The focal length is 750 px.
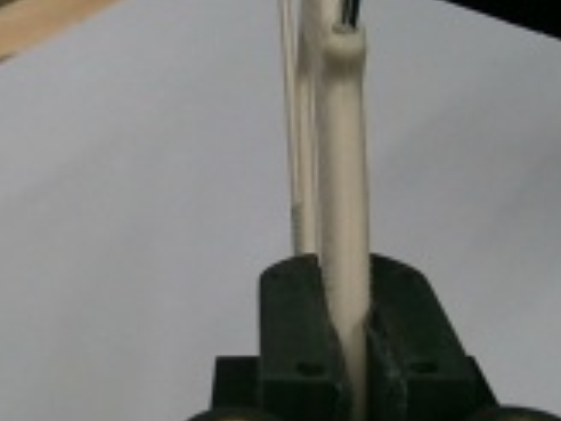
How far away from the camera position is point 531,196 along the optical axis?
41.8 centimetres

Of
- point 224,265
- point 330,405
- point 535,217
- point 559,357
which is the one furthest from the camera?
point 535,217

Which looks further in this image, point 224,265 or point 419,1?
point 419,1

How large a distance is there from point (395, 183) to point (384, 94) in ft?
0.29

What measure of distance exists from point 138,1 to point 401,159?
25.6 cm

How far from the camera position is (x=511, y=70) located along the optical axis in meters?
0.51

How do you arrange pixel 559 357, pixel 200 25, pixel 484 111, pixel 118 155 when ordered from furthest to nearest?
pixel 200 25
pixel 484 111
pixel 118 155
pixel 559 357

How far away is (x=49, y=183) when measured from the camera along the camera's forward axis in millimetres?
420

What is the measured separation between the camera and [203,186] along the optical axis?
419mm

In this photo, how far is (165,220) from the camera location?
39.8 centimetres

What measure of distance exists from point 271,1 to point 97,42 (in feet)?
0.45

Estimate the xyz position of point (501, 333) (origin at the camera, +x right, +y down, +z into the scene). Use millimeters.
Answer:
(103, 58, 346)

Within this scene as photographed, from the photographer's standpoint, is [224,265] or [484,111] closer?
[224,265]

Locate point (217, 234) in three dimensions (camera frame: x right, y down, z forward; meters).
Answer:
(-0.034, 0.013, 0.392)

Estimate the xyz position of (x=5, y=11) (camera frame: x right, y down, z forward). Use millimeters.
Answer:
(-220, -157, 599)

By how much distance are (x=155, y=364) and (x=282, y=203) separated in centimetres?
12.4

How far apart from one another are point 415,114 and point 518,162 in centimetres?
7.2

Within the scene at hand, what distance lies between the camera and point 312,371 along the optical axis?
0.08 m

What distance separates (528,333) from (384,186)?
4.67 inches

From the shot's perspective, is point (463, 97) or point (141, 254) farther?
point (463, 97)

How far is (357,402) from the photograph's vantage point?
0.09 metres

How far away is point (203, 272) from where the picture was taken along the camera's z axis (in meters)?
0.37

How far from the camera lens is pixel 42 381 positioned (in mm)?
320
